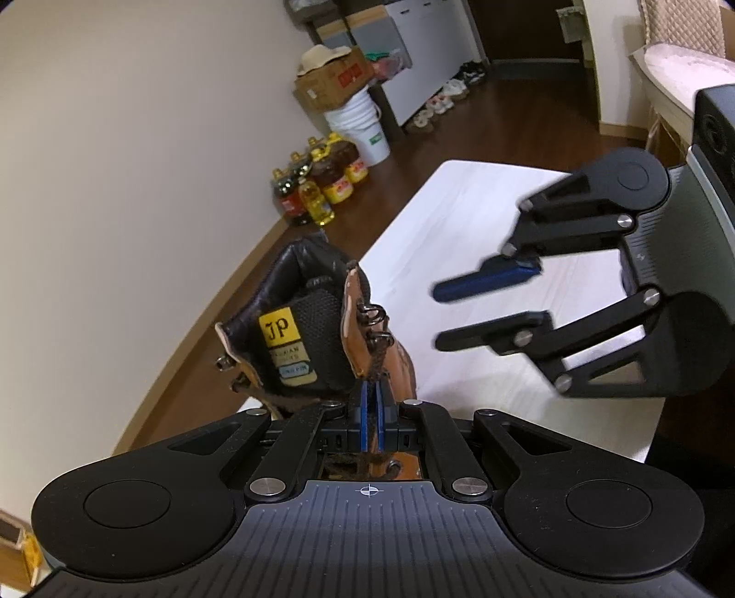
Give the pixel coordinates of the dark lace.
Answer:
(377,362)

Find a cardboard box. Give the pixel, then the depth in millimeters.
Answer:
[331,78], 1720 millimeters

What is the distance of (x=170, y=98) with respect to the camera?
1334mm

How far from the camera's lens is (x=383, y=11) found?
1776 mm

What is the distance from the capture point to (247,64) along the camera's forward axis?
159.5 cm

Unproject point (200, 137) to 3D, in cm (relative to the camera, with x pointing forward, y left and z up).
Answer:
(153.8, 88.0, 88.6)

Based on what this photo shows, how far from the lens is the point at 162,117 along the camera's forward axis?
1334 mm

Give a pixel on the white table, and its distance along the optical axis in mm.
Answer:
(459, 221), 492 mm

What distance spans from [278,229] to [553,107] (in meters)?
2.09

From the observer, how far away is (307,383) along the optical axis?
173mm

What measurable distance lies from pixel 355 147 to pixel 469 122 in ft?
2.79

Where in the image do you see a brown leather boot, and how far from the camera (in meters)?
(297, 340), 0.170 meters

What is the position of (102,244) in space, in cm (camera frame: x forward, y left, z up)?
(127.7, 124.9, 28.0)

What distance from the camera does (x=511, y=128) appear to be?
1856 millimetres

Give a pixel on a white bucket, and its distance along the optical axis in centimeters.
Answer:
(362,128), 200.7 centimeters

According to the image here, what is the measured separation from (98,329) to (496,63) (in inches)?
159.05

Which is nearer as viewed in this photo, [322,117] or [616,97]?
[616,97]

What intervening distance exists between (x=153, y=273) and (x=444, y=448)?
72.49 inches

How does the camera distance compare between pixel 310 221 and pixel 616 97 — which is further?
pixel 310 221

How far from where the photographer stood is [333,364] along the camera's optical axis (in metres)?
0.17

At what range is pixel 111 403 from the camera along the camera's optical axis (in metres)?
1.43

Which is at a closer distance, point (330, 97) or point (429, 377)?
point (429, 377)
